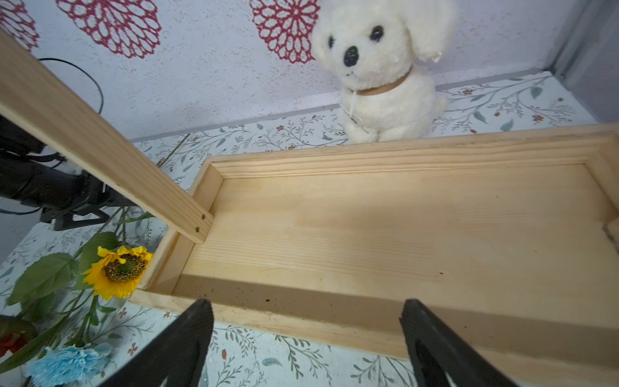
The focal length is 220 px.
[request] Looking at the wrist camera feed, what's the up/down separation between the white plush toy seen at (370, 36) and the gripper's pointing line (centimeters)?
[reply] Target offset 12.1 centimeters up.
[request] What up/down adjustment of the end effector, in its own frame, centers it on the light-blue carnation seen at (67, 364) (centimeters)?
[reply] 21.3 centimeters down.
[request] Please report the distance between the lens and the sunflower seen at (114, 274). Use centimeters.
[reply] I'd say 33.9 centimeters.
[request] What is the forward (approach-axis) distance from the jaw tips to the light-blue carnation seen at (67, 364) (centimeters)?
[reply] I'd say 8.4 centimeters.
